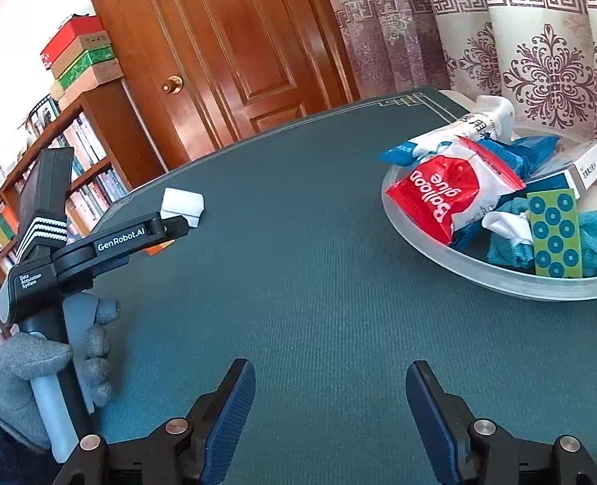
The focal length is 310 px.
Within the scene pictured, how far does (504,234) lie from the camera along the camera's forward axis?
0.144 m

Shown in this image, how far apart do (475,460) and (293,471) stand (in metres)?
0.106

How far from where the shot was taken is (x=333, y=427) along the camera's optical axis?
0.139m

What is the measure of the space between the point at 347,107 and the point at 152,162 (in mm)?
876

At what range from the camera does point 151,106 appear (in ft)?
3.374

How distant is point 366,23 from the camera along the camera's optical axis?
49.9cm

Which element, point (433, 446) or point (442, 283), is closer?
point (433, 446)

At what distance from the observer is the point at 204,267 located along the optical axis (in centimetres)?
29.9

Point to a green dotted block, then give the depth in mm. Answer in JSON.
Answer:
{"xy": [554, 234], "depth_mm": 126}

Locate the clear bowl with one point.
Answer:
(556, 290)

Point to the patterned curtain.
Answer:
(582, 51)

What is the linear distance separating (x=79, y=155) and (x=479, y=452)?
1381mm

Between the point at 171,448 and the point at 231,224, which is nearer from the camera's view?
the point at 171,448

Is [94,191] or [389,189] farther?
[94,191]

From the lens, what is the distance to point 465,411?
2.81 inches

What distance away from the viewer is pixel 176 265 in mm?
324

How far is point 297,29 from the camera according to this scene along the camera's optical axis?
85.7 centimetres

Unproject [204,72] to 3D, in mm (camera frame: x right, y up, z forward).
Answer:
(-337, 605, 950)

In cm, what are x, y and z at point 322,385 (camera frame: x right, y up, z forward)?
(1.2, -7.9, 16.0)

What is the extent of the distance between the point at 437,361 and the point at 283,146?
0.417 metres
